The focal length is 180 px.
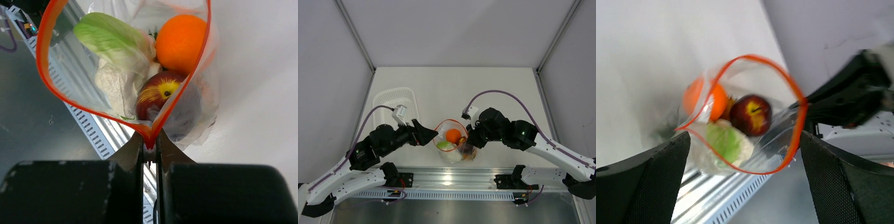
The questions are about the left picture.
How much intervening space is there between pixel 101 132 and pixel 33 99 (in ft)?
0.62

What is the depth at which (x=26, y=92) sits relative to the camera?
0.43 meters

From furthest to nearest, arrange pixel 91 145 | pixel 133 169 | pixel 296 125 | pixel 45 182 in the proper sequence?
pixel 91 145, pixel 296 125, pixel 133 169, pixel 45 182

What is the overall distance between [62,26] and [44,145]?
28.7 centimetres

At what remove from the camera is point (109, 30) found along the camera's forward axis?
20.5cm

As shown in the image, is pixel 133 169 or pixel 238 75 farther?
pixel 238 75

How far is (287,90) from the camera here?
0.33m

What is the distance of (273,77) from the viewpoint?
1.089 feet

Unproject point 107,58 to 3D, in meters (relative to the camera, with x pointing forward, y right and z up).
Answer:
(0.209, -0.053, 0.060)

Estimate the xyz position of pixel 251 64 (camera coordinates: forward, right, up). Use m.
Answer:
(0.337, 0.192, 0.086)

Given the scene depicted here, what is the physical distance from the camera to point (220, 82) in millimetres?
350

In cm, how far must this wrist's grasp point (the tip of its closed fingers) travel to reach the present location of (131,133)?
24.5

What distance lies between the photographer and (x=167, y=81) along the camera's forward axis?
0.21 metres

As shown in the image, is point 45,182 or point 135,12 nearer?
point 45,182

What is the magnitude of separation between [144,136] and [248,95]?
298 mm

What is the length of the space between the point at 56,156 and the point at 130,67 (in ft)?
1.11

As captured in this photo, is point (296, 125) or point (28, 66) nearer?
point (296, 125)

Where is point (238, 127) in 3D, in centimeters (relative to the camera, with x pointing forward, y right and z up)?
(34.9, 17.3, -3.7)

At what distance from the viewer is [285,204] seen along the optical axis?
0.03m

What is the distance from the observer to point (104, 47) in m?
0.20

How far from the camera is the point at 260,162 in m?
0.34

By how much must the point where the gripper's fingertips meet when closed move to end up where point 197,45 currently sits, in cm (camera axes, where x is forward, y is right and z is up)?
(7.4, 5.8, 9.8)

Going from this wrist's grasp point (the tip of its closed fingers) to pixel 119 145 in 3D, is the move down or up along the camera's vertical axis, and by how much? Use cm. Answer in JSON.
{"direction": "down", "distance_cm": 6.5}

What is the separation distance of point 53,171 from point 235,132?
0.37 meters

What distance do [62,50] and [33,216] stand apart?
0.45 meters

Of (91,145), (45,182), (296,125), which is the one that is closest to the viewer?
(45,182)

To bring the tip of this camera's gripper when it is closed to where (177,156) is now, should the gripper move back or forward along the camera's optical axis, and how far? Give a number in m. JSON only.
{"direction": "back", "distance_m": 0.066}
